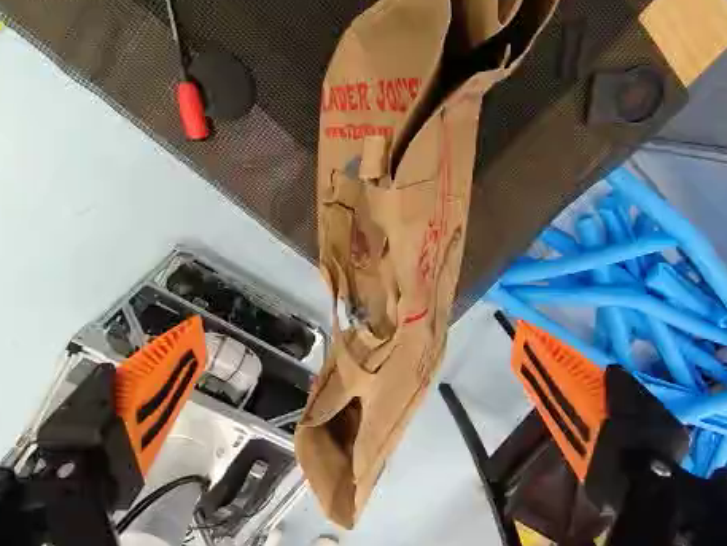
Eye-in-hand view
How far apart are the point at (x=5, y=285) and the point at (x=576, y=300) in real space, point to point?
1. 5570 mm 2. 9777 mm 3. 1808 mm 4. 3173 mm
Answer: 3
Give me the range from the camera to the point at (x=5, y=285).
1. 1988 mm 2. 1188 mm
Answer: 2
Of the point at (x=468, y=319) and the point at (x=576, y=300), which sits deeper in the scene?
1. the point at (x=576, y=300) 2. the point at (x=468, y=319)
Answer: 2
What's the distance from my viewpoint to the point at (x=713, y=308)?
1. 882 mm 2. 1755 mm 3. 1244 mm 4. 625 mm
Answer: 3
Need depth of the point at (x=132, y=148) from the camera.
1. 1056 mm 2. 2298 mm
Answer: 1
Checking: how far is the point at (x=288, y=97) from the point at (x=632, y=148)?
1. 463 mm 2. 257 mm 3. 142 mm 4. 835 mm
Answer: 1
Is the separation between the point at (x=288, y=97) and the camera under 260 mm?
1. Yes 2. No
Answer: 2
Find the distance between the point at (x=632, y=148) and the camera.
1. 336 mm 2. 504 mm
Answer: 2
